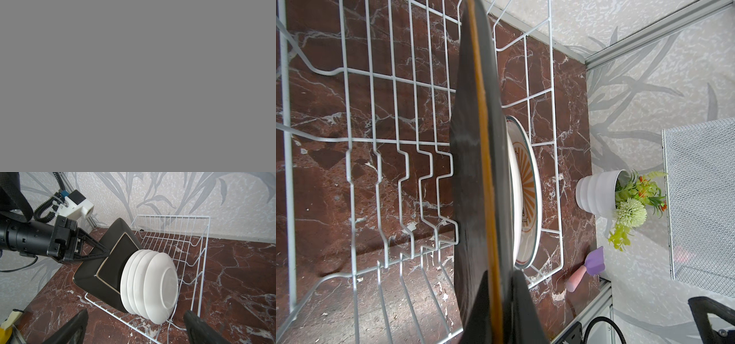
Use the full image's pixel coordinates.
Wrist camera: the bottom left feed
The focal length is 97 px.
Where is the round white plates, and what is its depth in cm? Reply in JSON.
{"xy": [156, 285], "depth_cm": 24.6}
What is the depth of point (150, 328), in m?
0.333
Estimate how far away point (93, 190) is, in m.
0.597
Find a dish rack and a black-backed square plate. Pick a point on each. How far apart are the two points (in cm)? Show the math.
Dish rack: pixel (194, 246), depth ~ 46.3 cm
Black-backed square plate: pixel (95, 279), depth ~ 21.6 cm
Gap in the image plane ~ 38.4 cm
Depth gap = 46.3 - 21.6 = 24.7 cm
Distance = sqrt(gap in the image plane**2 + depth gap**2) = sqrt(38.4**2 + 24.7**2) = 45.7 cm
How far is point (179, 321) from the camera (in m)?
0.321
